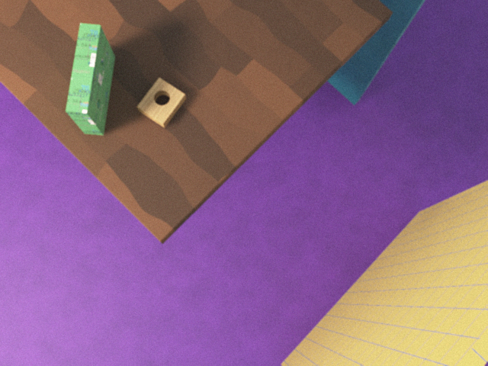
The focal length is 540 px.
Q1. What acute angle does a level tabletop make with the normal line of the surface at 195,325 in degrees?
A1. 90°

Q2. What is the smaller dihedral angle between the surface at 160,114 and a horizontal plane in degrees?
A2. 0°

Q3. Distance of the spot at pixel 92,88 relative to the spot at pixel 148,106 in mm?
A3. 103 millimetres

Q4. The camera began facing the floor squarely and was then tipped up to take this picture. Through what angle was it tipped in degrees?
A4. 12°

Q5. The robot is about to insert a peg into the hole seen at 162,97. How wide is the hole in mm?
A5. 25 millimetres

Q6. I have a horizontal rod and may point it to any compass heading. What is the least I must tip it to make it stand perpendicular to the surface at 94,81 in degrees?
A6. 2°

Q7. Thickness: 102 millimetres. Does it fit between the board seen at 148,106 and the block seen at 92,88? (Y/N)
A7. N

